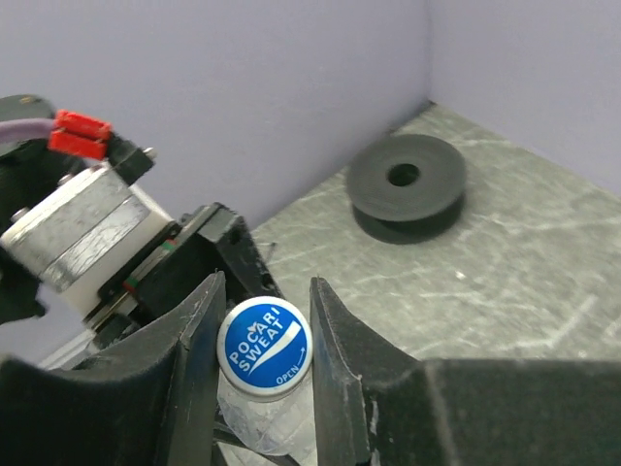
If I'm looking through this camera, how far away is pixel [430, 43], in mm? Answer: Around 834mm.
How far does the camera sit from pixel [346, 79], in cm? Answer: Approximately 77.2cm.
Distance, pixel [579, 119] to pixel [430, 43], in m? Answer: Just about 0.317m.
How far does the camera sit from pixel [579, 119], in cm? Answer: It's 66.1cm away.
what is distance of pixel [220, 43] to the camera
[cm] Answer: Roughly 60.6cm.
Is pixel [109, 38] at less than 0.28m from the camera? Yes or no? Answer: no
